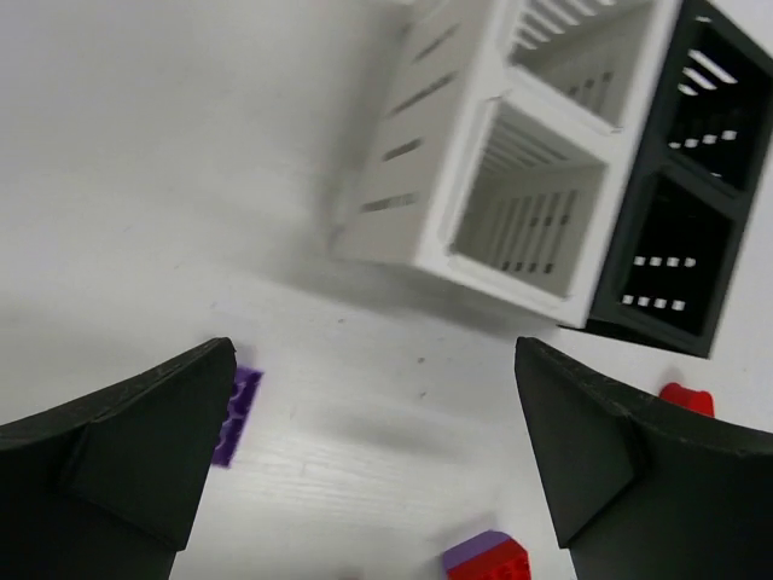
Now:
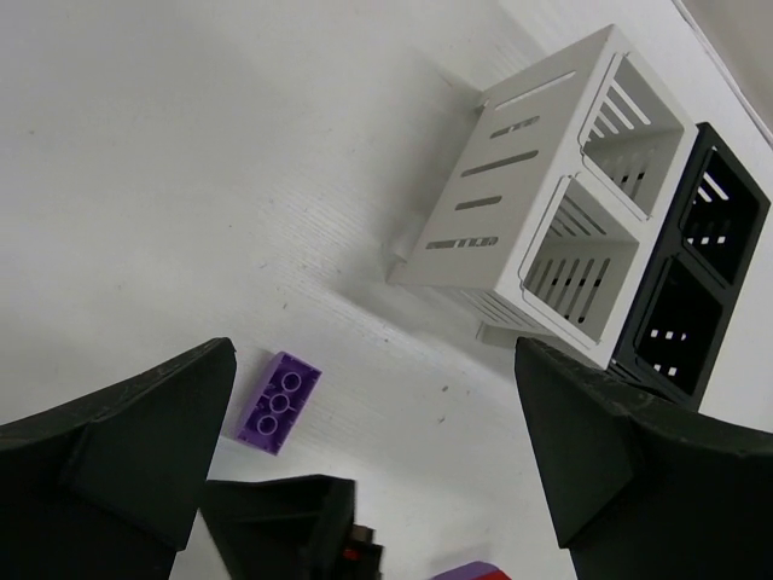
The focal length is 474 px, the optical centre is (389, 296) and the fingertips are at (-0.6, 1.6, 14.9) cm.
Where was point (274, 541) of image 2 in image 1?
out of view
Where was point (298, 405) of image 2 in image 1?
[244, 412]
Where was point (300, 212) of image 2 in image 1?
[209, 195]
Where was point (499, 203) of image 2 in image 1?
[419, 147]
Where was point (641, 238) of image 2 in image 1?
[611, 157]
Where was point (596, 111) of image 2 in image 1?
[518, 6]
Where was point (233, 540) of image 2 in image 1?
out of view
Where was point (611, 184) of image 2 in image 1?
[556, 96]
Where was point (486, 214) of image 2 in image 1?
[407, 163]
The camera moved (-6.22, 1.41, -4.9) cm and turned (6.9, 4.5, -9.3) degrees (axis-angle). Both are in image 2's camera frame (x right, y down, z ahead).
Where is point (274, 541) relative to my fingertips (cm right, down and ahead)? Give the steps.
Same point in image 1: out of view, so can't triangulate
Depth by eye ≈ 21.1 cm
Right of the camera = (x − centre x) × depth / focal length = (274 − 389) × 21.1 / 474 = -5.1 cm
Down from the camera = (y − centre y) × depth / focal length = (541 − 296) × 21.1 / 474 = 10.9 cm
From the fingertips = (right, down, depth) − fingertips = (-5.1, 10.9, 21.1) − (-0.6, 1.6, 14.9) = (-4.5, 9.3, 6.2) cm
If I closed now, would that point be between the fingertips? no
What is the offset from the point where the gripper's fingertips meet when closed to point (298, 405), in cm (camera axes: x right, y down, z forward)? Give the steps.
Same point in image 1: (244, 412)
Lens distortion: small
Without the rotation = (244, 412) rotated by (-6.9, -4.5, 9.3) degrees = (173, 449)
Shift in x = 173 − 298 = -125 px
Pixels from centre = 173 − 389 = -216 px
Depth = (focal length × move right − pixels from centre × move ahead) / shift = (474 × (-6.22) − (-216) × (-4.9)) / (-125) = (-2948.28 − 1058.4) / (-125) = -4006.68 / (-125) = 32.1 cm
Right of the camera = (x − centre x) × depth / focal length = (298 − 389) × 32.1 / 474 = -6.2 cm
Down from the camera = (y − centre y) × depth / focal length = (405 − 296) × 32.1 / 474 = 7.4 cm
From the fingertips = (right, down, depth) − fingertips = (-6.2, 7.4, 32.1) − (-0.6, 1.6, 14.9) = (-5.6, 5.8, 17.2) cm
If I closed now, would that point be between the fingertips? no
